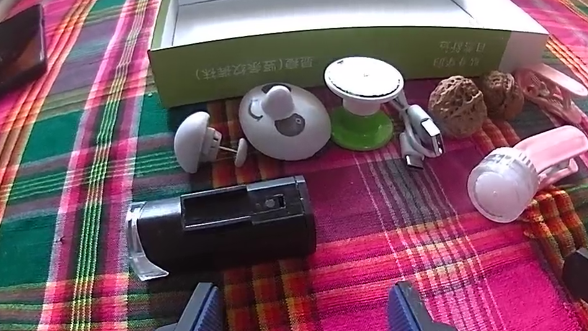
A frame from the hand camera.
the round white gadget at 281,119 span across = 0.039 meters.
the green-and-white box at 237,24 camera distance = 0.251 meters.
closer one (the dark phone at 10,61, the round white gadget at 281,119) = The round white gadget.
